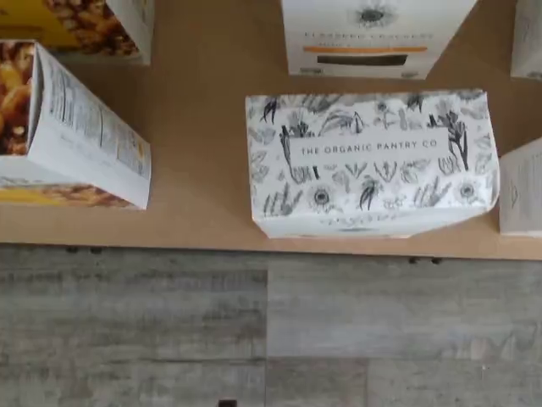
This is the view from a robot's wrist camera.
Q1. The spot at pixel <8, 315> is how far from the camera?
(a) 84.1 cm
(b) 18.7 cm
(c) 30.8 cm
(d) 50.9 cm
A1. d

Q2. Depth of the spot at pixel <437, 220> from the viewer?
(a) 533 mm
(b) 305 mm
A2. b

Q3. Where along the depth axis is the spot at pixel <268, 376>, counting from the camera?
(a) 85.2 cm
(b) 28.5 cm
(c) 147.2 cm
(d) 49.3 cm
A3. d

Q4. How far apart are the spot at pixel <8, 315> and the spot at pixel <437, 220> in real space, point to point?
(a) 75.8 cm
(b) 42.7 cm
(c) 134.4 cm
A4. b

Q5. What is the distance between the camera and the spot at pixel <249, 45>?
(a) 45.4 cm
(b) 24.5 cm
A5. a

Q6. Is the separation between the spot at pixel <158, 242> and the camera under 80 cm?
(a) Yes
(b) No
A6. a

